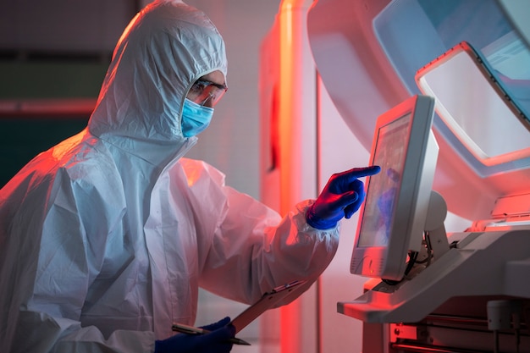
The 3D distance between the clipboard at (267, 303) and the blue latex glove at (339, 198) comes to 0.26m.
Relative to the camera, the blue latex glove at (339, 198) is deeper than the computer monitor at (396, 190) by 0.31m.
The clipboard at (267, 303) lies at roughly 1.93m from the camera.
